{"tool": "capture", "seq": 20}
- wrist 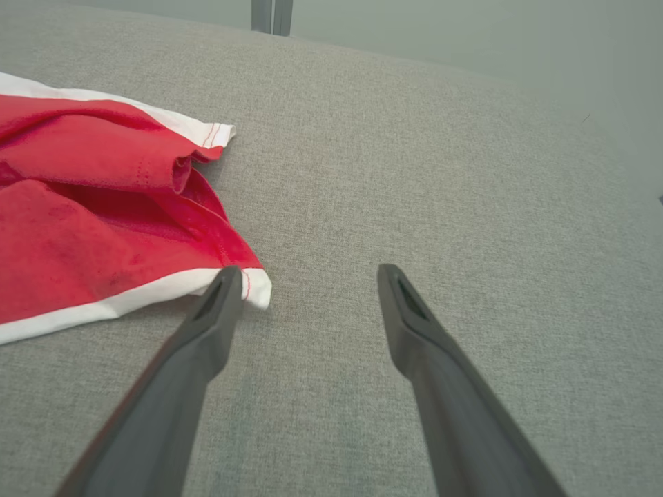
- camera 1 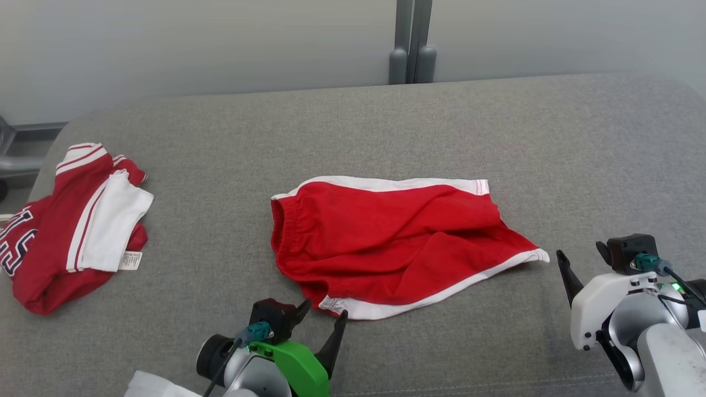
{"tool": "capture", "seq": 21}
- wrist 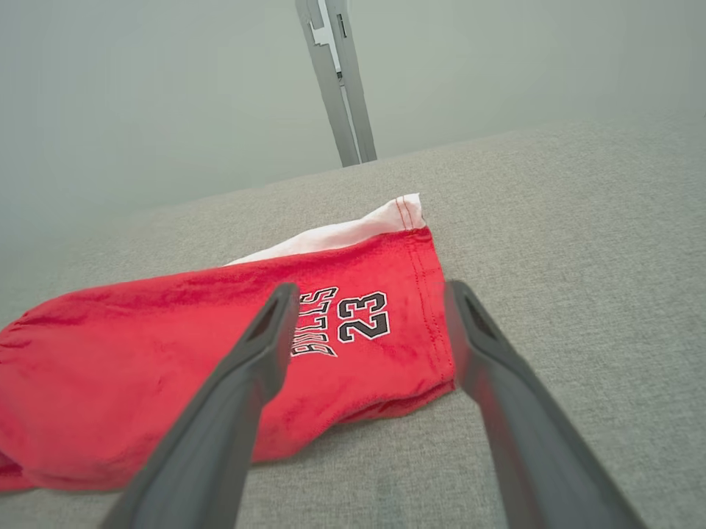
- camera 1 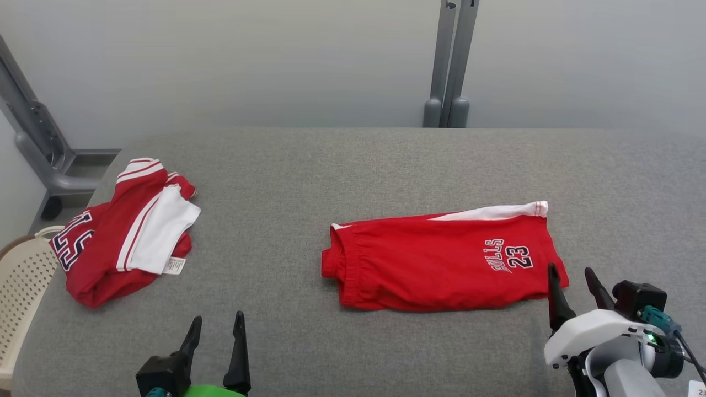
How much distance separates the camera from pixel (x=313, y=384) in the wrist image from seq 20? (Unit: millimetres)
I'd say 176mm.
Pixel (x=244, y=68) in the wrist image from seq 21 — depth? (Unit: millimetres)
Depth: 643mm.
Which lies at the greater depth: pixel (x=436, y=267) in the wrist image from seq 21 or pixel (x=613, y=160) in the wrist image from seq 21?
The more distant is pixel (x=613, y=160) in the wrist image from seq 21.
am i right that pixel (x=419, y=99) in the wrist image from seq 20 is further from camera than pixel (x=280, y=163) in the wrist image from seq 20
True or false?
True.
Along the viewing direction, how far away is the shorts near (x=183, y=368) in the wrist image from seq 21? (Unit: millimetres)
About 211mm.
